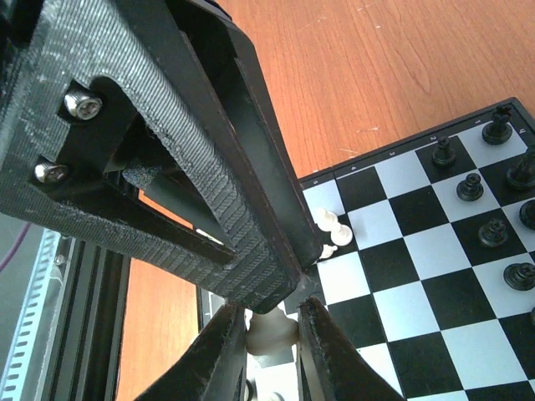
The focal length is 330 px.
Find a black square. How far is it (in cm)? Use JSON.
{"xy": [419, 212], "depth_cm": 23.1}
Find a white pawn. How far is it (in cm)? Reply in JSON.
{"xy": [340, 233], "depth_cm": 24.0}
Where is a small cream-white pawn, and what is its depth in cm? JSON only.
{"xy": [272, 333], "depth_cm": 8.6}
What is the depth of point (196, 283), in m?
0.08
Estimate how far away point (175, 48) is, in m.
0.07
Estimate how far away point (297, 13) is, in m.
0.41
